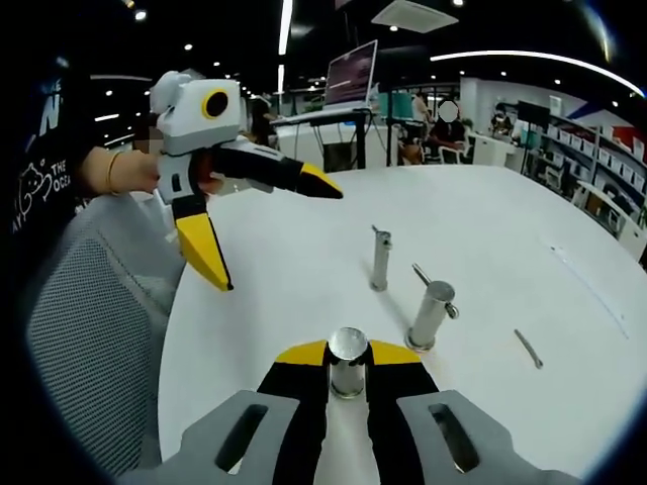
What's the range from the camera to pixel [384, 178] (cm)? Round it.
Around 51 cm.
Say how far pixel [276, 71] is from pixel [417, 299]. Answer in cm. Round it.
Around 552 cm.
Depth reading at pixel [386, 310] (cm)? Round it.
Around 19 cm.
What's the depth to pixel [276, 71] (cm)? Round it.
Around 356 cm.
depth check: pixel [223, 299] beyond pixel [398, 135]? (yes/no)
No.
